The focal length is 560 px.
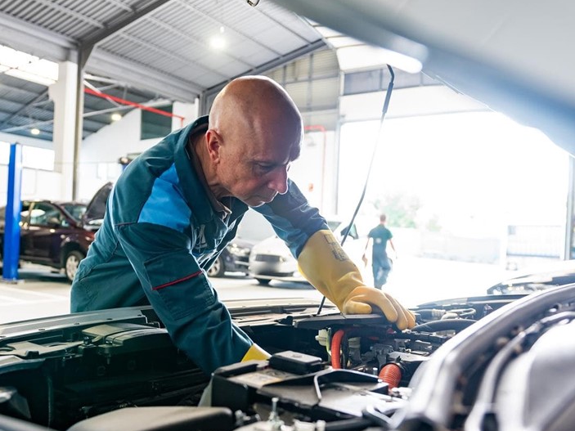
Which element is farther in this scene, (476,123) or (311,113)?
(311,113)

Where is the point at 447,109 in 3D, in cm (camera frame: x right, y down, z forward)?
(300, -200, 1098)

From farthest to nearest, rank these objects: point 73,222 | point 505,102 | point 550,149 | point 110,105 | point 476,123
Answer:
1. point 110,105
2. point 73,222
3. point 476,123
4. point 550,149
5. point 505,102

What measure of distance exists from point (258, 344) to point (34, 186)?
10383 mm

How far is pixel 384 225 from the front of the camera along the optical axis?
8.69 meters

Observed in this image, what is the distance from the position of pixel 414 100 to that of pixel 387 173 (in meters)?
10.9

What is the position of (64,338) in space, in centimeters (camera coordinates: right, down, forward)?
(-60, 33, 145)

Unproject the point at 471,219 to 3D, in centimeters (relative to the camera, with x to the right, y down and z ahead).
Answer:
(559, 14, 1772)

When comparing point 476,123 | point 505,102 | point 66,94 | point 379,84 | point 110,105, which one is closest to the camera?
point 505,102

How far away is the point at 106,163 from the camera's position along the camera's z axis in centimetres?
1637

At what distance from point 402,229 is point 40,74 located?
12.2 metres

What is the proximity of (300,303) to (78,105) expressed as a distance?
35.4 ft

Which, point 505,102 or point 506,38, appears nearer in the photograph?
point 506,38

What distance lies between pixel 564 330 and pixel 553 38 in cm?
43

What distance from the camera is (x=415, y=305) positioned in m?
2.09

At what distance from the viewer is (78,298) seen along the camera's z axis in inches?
77.0

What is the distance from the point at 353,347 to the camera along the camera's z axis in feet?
5.57

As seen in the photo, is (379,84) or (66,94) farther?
(379,84)

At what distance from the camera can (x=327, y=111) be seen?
14553mm

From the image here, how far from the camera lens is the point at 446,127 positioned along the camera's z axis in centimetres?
976

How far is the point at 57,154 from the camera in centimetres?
1141

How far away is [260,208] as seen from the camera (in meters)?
2.11

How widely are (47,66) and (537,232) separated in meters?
11.0
